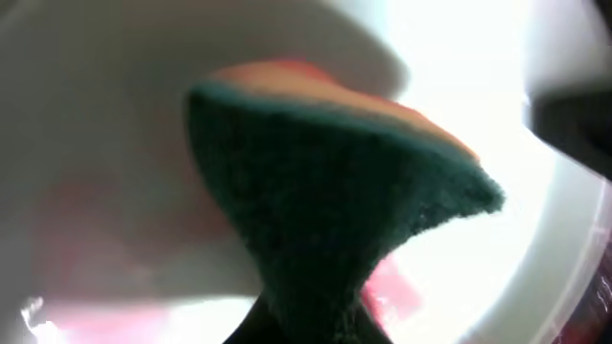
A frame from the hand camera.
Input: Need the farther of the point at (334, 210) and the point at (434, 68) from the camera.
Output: the point at (434, 68)
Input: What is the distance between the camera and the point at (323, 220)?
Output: 6.4 centimeters
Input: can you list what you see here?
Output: a soft-looking item in the middle, a pale rounded surface behind it, some pinkish patches and a dark shape at the right edge.
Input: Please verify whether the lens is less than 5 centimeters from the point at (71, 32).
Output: no
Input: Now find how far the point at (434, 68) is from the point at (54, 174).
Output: 10.2 centimeters
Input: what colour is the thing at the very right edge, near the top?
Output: it's black.
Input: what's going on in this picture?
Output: it's a blurry close-up of a dark green, soft-looking piece with an orange top edge, in front of a pale rounded surface with pink and red patches.
